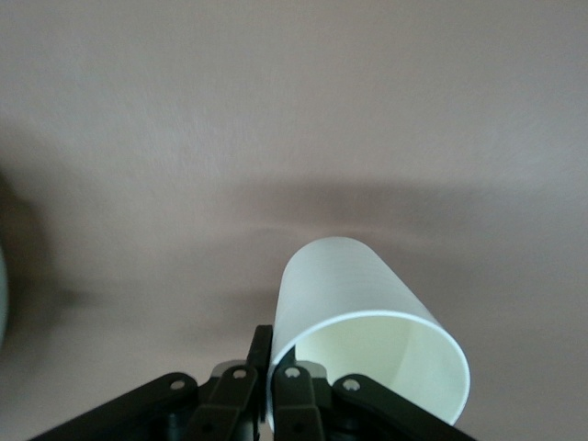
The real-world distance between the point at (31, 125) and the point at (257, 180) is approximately 14.7 cm.
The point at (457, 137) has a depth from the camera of 23.5 cm.
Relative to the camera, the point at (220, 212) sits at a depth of 23.7 cm.
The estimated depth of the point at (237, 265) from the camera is 24.3 cm.
